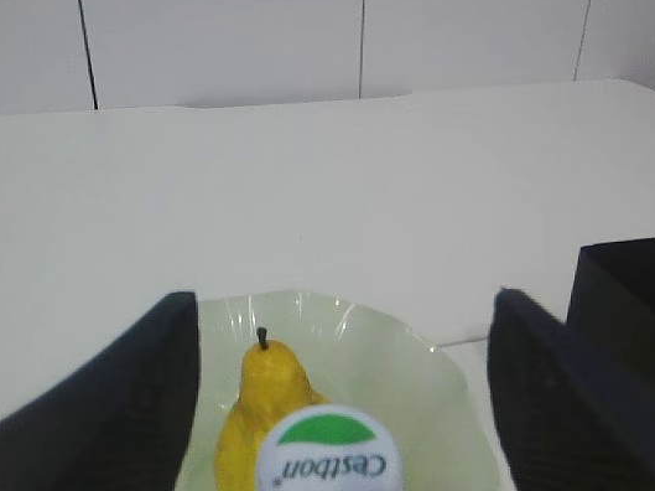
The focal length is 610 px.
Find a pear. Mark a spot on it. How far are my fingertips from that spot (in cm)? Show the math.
Where the fingertips would meet: at (345, 333), depth ≈ 12.0 cm
Pear: at (261, 392), depth ≈ 28.3 cm
Forward = object depth - fingertip depth = 28.3 - 12.0 = 16.3 cm
Right of the fingertips ≈ -3.6 cm
Down from the fingertips ≈ 7.0 cm
Total distance = √(forward² + right² + down²) = √(16.3² + (-3.6)² + 7.0²) = 18.1 cm
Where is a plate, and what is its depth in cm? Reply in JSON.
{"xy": [409, 361], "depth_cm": 35.5}
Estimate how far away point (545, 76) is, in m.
1.040
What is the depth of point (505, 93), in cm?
99.8
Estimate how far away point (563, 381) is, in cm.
8.6
